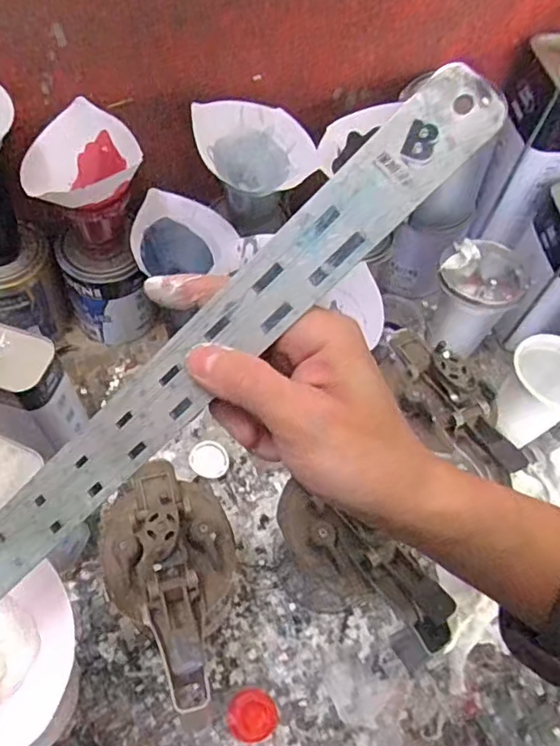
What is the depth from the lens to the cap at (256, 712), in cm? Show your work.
Opposite edges: (252, 687), (252, 744)
True span across the view: about 5.2 cm
Apparent span = 744 - 687 = 57 px
Focal length: about 590 px
Depth = focal length * true span / apparent span = 590 * 5.2 / 57 = 53.8 cm
